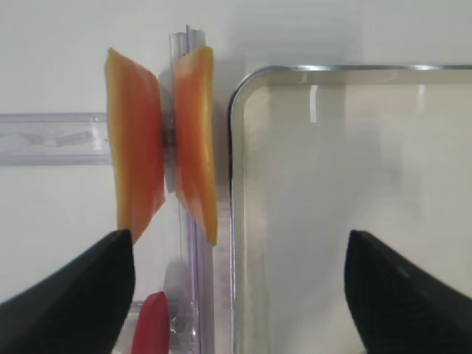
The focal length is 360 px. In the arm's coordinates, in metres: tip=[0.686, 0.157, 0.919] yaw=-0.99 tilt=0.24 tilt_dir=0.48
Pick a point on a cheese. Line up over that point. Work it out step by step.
Cheese: at (134, 155)
Spot straight below the gripper: (231, 175)
Offset right in the picture ≈ -0.044 m
Offset up in the picture ≈ 0.025 m
Picture right, in the arm's axes = (cos(yaw), sin(yaw)) = (cos(-0.99), sin(-0.99)) = (0.549, -0.836)
Picture up, in the arm's axes = (-sin(yaw), cos(yaw)) = (0.836, 0.549)
Move = offset right · picture right + offset up · picture up = -0.044 · (0.549, -0.836) + 0.025 · (0.836, 0.549) = (-0.003, 0.051) m
Target = tip + move = (0.686, 0.157) + (-0.003, 0.051) = (0.683, 0.208) m
Length of the move = √((-0.003)² + 0.051²) = 0.051 m
Lined up already (within 0.02 m)? 0.051 ≥ 0.02, so no
